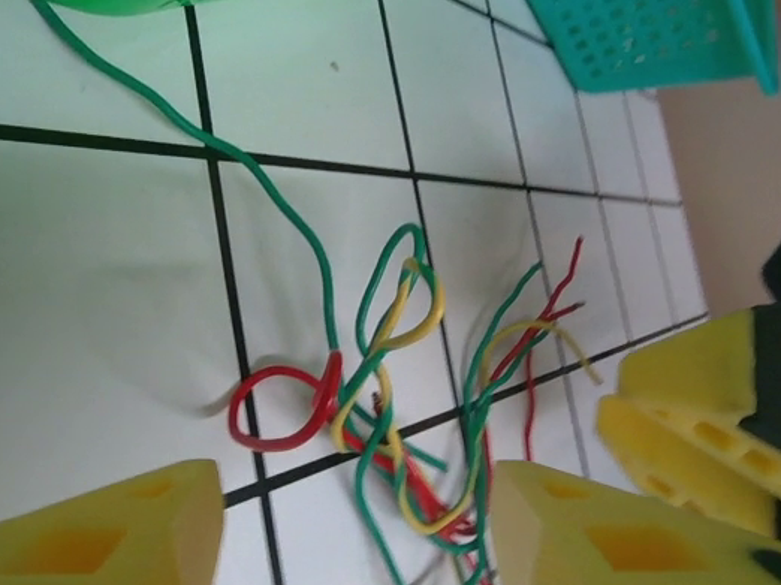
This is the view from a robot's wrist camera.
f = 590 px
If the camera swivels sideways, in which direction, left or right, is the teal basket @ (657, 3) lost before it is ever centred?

left

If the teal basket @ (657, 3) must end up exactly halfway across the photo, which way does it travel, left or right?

left

